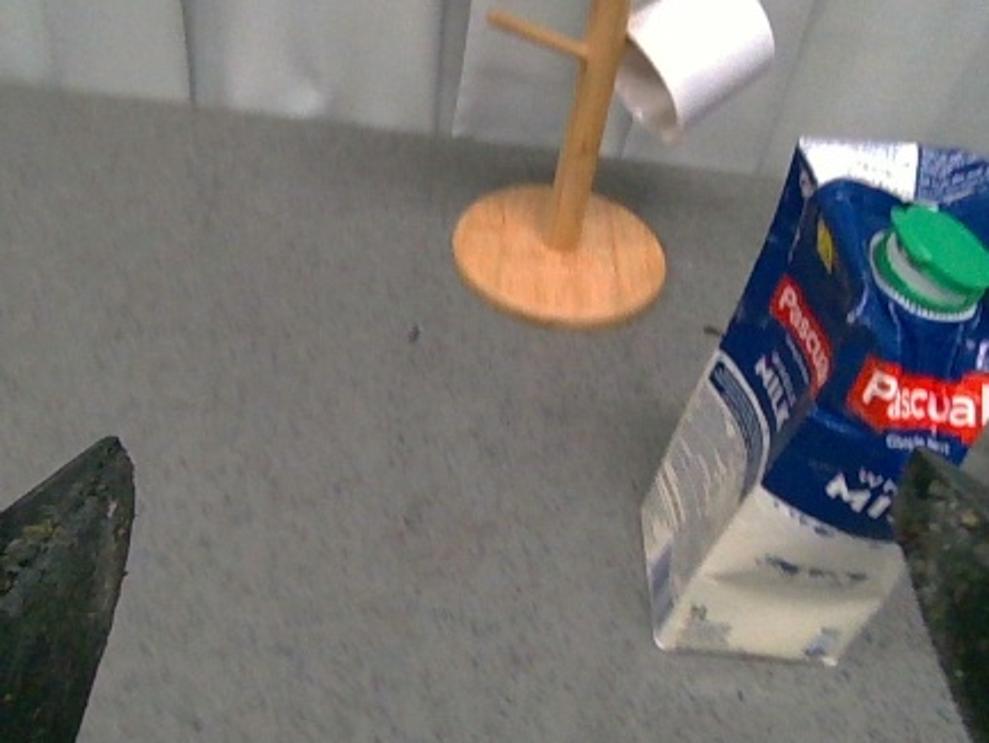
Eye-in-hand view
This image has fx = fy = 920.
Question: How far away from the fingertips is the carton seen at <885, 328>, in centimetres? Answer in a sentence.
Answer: I'd put it at 19.0 cm.

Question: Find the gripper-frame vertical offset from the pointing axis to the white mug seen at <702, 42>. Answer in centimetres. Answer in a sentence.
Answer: You'd move 5.1 cm down.

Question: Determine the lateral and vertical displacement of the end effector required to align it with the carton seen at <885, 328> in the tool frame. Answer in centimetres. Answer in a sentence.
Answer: You'd move 11.8 cm right and 6.5 cm down.

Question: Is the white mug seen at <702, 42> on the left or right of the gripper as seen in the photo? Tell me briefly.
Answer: Right, I think.

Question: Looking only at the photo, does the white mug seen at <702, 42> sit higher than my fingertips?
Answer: Yes.

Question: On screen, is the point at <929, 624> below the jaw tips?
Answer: Yes.

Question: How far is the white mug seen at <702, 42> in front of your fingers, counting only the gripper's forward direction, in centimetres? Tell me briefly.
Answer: Estimated 39.1 cm.

